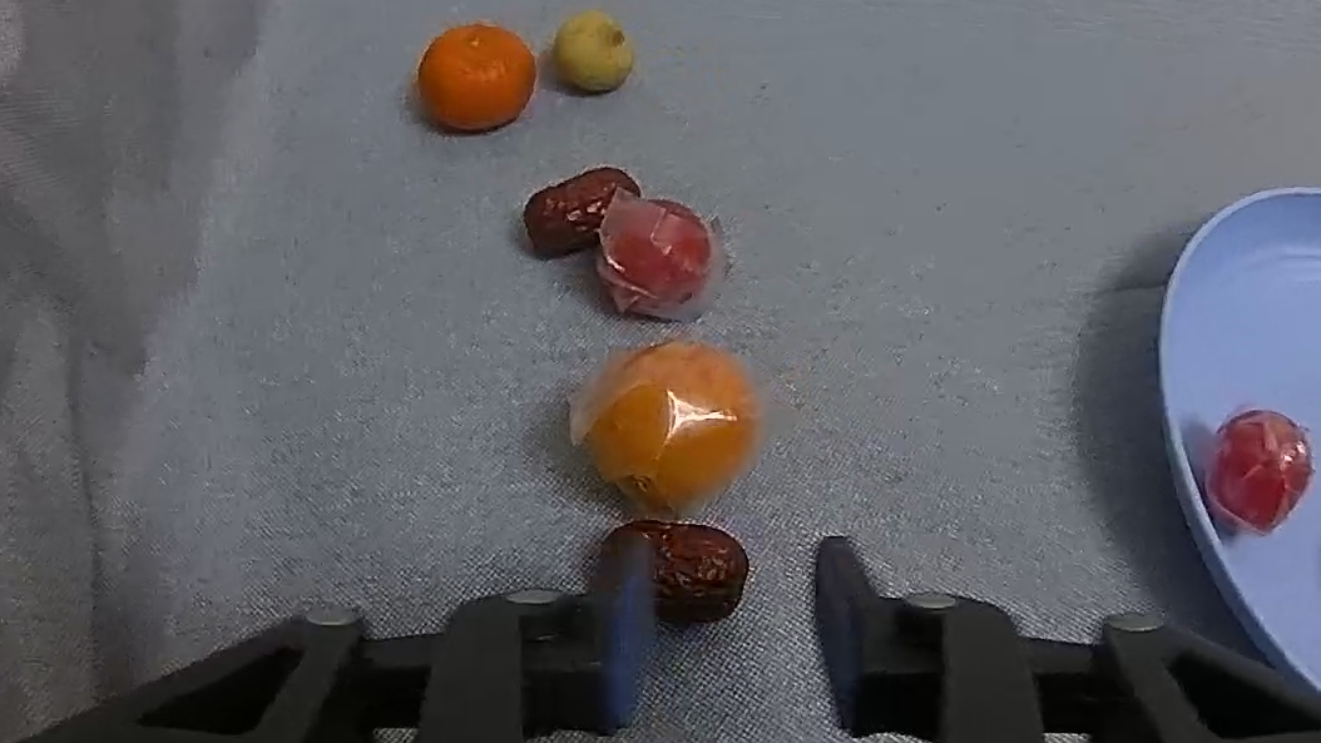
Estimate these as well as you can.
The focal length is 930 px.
[request] If you cut out the wrapped red fruit located at 1258,471 and the red date and pasted them in a row reversing their left-to-right order, which would be leftmost, the red date or the wrapped red fruit located at 1258,471?
[reply] The wrapped red fruit.
[request] Going to the wrapped red fruit located at 1258,471 after the tangerine located at 475,77, would the gripper head right or left?
[reply] Right.
[request] If the camera focused exactly on the small yellow fruit located at 593,51, would the red date be blurred because it lies in front of the focus or behind the focus?
[reply] In front of the focus.
[request] With y measured upward from the image's bottom edge, is the y of the tangerine located at 475,77 less than the y of the wrapped red fruit located at 1258,471?
[reply] No.
[request] Hauling the red date over to the tangerine located at 475,77, which side of the red date is the leading side, right or left?
[reply] Left.
[request] If this image were a map with north pointing down, which of the red date or the tangerine located at 475,77 would lie further north?
[reply] The red date.
